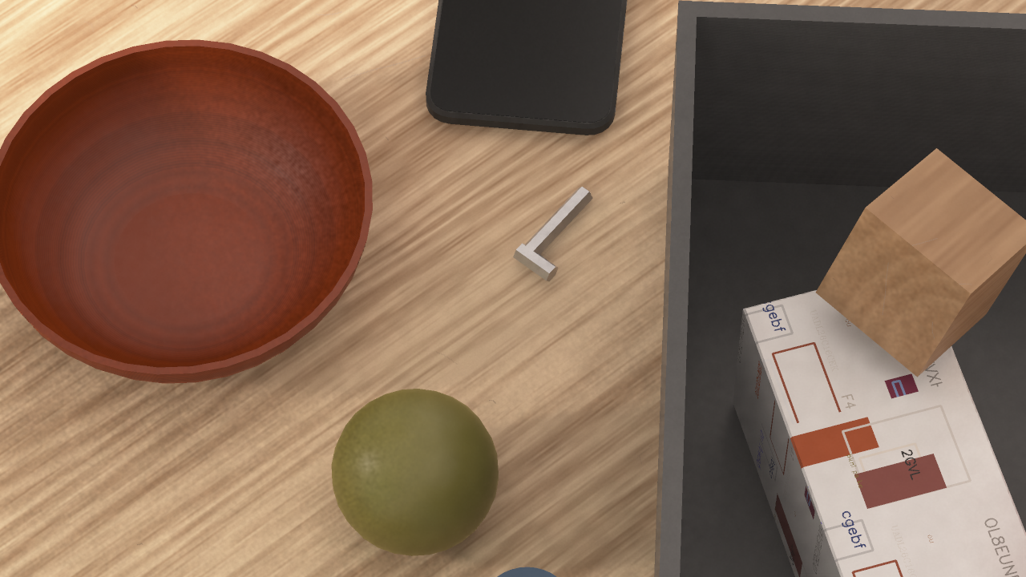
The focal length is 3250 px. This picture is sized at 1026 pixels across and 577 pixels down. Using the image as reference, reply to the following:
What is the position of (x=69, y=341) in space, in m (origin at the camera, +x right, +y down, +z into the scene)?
(-0.171, 0.021, 1.252)

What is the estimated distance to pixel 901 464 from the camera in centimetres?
116.4

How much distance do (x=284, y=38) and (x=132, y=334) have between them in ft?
0.50

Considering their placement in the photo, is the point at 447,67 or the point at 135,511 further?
the point at 447,67

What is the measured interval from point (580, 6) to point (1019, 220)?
25.7cm

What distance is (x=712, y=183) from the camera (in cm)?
131.1

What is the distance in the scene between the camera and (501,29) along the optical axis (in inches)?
52.85

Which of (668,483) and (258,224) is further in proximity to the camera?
(258,224)

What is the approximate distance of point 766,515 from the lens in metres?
1.24

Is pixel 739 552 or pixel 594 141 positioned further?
pixel 594 141

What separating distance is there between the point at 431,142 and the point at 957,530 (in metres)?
0.30

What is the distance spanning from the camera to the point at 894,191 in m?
1.15

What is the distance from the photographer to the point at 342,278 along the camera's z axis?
124.1 centimetres

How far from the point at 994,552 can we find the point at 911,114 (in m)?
0.20

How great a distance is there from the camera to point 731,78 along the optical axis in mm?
1246

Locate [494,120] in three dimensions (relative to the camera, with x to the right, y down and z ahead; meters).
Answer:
(-0.007, -0.068, 1.323)

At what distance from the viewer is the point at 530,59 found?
52.56 inches
